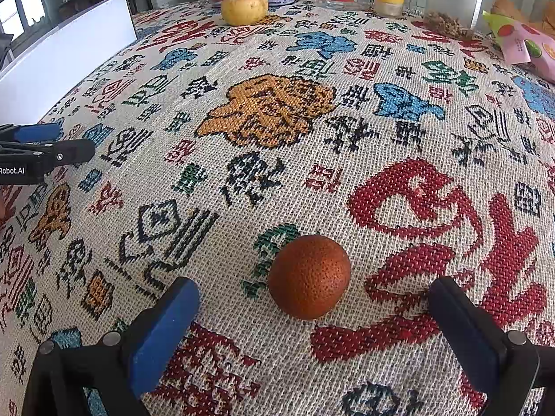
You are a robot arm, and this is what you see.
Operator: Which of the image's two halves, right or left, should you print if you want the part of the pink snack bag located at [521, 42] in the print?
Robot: right
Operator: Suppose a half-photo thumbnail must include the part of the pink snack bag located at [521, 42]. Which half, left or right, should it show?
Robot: right
